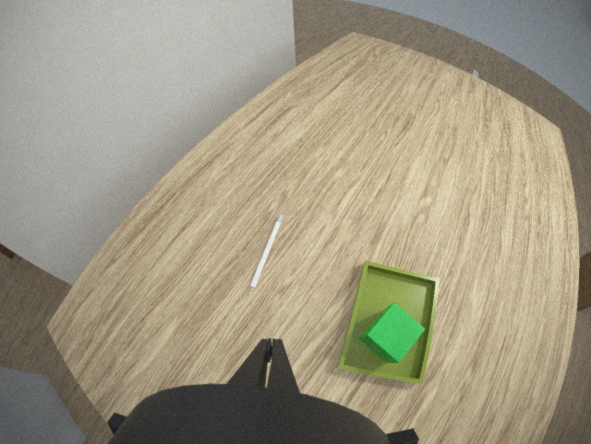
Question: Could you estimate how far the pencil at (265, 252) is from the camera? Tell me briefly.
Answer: The pencil at (265, 252) sits 34.5 centimeters from the camera.

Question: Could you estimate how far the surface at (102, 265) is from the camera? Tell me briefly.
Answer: The surface at (102, 265) sits 34.9 centimeters from the camera.

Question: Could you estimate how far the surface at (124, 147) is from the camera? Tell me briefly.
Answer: The surface at (124, 147) sits 56.3 centimeters from the camera.

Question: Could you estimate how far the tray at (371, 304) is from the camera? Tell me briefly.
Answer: The tray at (371, 304) sits 30.7 centimeters from the camera.

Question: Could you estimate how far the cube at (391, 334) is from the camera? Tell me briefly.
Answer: The cube at (391, 334) sits 24.5 centimeters from the camera.

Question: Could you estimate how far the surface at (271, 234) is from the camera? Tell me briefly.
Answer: The surface at (271, 234) sits 35.9 centimeters from the camera.

